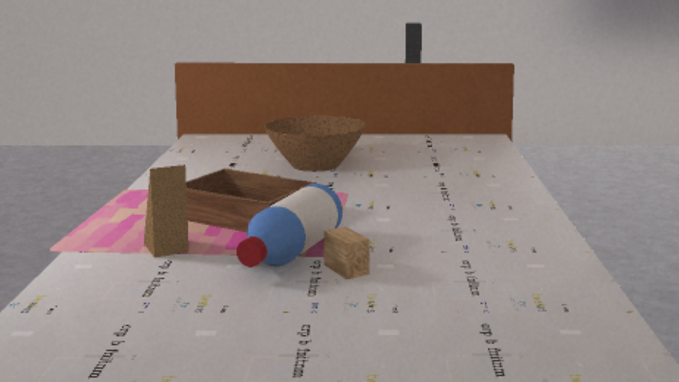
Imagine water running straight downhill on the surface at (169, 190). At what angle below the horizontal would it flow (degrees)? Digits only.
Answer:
90
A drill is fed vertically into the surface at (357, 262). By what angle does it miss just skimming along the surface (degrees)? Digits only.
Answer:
0
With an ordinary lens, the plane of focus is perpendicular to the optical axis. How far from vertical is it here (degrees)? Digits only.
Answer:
16
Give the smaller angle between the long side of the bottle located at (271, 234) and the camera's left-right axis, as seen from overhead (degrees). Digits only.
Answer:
66
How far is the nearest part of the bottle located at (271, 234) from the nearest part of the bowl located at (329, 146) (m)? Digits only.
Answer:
0.254
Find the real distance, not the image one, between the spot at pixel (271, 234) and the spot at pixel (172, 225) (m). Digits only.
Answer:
0.138
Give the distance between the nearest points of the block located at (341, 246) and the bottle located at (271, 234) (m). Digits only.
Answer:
0.019
